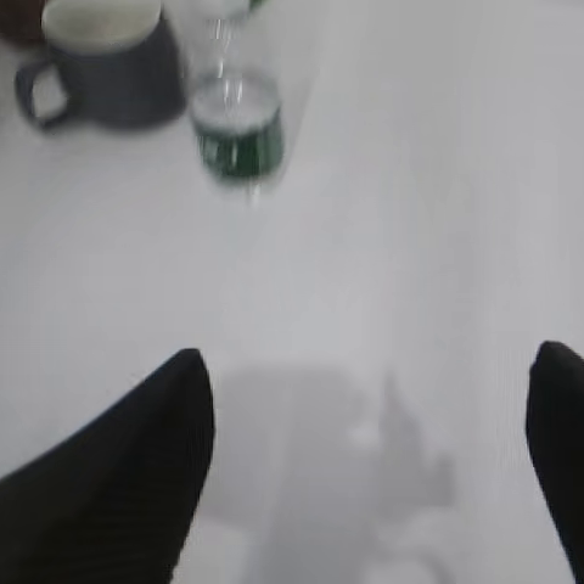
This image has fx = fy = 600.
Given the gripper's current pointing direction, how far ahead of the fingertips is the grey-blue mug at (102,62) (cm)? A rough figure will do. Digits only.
30
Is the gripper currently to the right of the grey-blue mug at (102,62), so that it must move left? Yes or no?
Yes
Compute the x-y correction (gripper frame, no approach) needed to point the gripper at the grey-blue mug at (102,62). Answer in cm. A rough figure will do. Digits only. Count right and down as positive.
[-16, -4]
